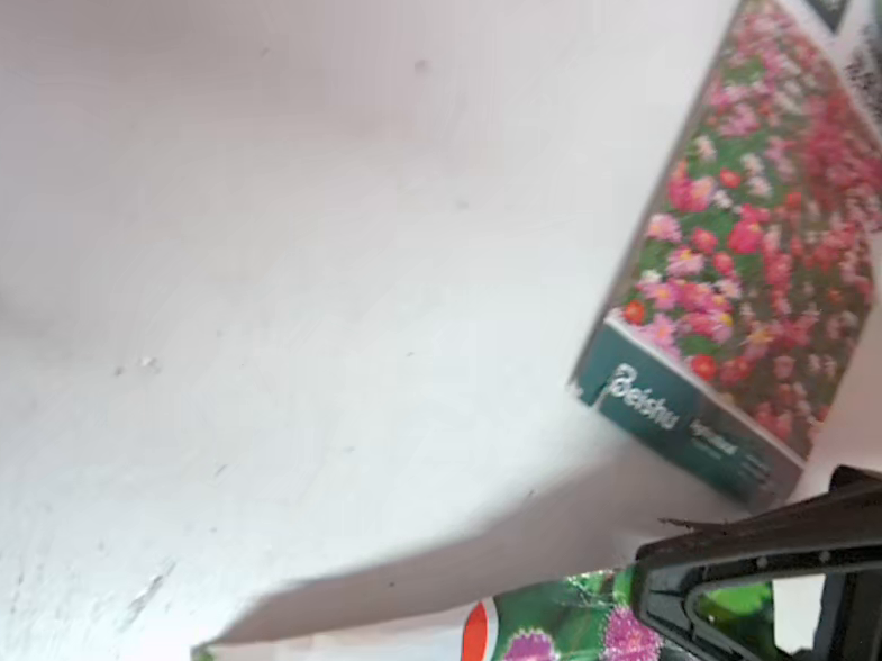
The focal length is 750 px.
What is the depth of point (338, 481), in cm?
17.7
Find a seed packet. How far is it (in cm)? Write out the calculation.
Pixel: (733, 319)
Edges: (671, 460), (871, 4)
Size in the image = √((871 − 671)² + (460 − 4)²) = 498 px
Actual size ≈ 15.9 cm
Depth = focal length × actual size / size in the image = 750 × 15.9 / 498 = 23.9 cm
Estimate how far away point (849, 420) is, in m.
0.284
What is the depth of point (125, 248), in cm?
14.5
